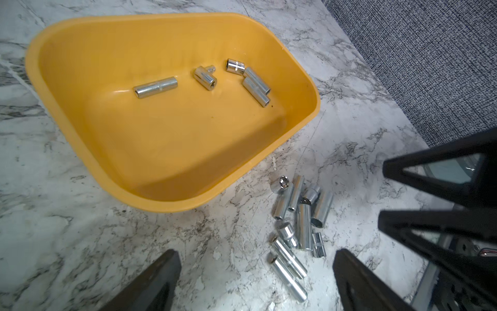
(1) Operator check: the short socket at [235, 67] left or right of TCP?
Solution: left
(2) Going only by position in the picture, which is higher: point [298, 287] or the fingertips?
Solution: the fingertips
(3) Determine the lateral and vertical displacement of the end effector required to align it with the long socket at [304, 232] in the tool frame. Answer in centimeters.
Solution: 5.6 to the right and 6.8 down
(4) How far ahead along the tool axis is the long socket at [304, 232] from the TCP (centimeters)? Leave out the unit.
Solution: 7.5
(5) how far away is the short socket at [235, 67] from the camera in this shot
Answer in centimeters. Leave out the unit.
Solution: 24.9
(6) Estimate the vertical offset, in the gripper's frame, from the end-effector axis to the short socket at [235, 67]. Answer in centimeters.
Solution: 8.3 up
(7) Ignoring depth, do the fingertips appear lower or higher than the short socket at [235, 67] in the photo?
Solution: lower
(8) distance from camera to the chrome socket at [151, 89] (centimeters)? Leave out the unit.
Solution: 18.5
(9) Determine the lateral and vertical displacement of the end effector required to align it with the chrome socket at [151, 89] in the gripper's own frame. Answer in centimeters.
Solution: 10.9 to the left and 6.6 up
